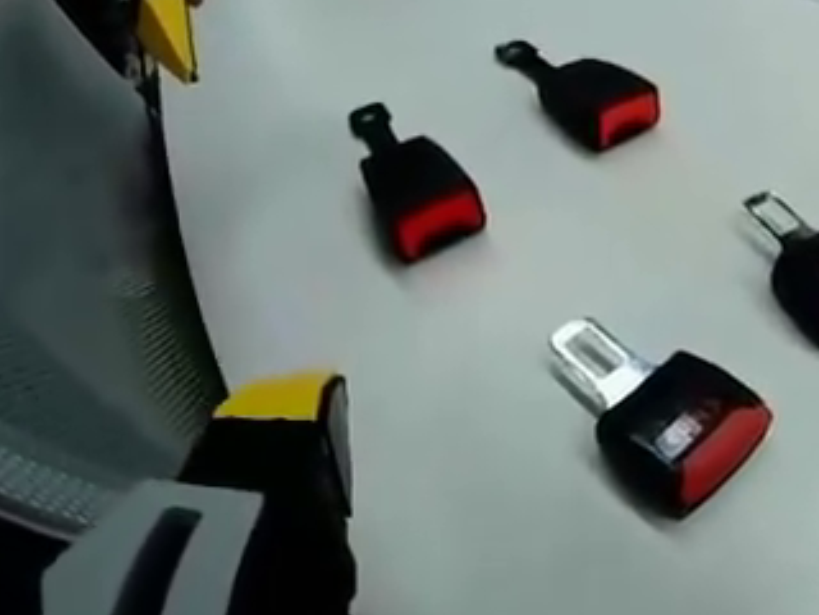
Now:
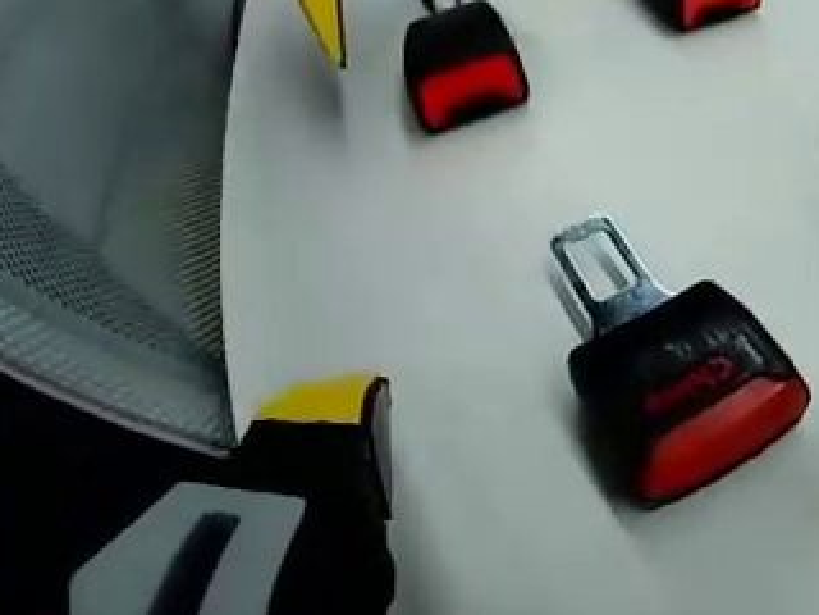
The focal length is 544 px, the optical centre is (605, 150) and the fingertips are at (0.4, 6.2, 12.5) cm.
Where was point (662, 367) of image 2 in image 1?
[668, 414]
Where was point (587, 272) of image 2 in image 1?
[582, 361]
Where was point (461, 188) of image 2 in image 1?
[450, 309]
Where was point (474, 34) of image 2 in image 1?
[428, 171]
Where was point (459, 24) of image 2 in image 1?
[409, 161]
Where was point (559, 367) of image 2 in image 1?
[584, 432]
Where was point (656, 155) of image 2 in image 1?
[603, 259]
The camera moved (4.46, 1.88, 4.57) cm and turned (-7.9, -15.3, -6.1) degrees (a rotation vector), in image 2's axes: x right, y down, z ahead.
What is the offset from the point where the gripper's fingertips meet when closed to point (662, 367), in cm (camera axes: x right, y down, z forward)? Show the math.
Same point in image 1: (668, 414)
Lens distortion: large, but it mostly cancels out here
With the camera's turn undone = (668, 414) rotated by (7.9, 15.3, 6.1) degrees = (790, 352)
Shift in x = 790 - 662 = 128 px
Pixels from centre = 790 - 605 = 185 px
Depth = (focal length × move right - pixels from centre × move ahead) / shift = (544 × 4.46 - 185 × 4.57) / 128 = (2426.24 - 845.45) / 128 = 1580.79 / 128 = 12.3 cm
Right of the camera ≈ 1.4 cm
Down from the camera ≈ 5.2 cm
Offset = (right, down, depth) - fingertips = (1.4, 5.2, 12.3) - (0.4, 6.2, 12.5) = (1.0, -1.0, -0.2) cm
Is that point where the fingertips would close? yes
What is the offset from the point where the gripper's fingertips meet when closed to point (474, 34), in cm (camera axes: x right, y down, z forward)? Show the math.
Same point in image 1: (428, 171)
Lens distortion: small
With the camera's turn undone = (428, 171) rotated by (7.9, 15.3, 6.1) degrees = (581, 86)
Shift in x = 581 - 474 = 107 px
Pixels from centre = 581 - 605 = -24 px
Depth = (focal length × move right - pixels from centre × move ahead) / shift = (544 × 4.46 - (-24) × 4.57) / 107 = (2426.24 - (-109.68)) / 107 = 2535.92 / 107 = 23.7 cm
Right of the camera ≈ -5.9 cm
Down from the camera ≈ -5.2 cm
Offset = (right, down, depth) - fingertips = (-5.9, -5.2, 23.7) - (0.4, 6.2, 12.5) = (-6.3, -11.4, 11.2) cm
Is that point where the fingertips would close? no
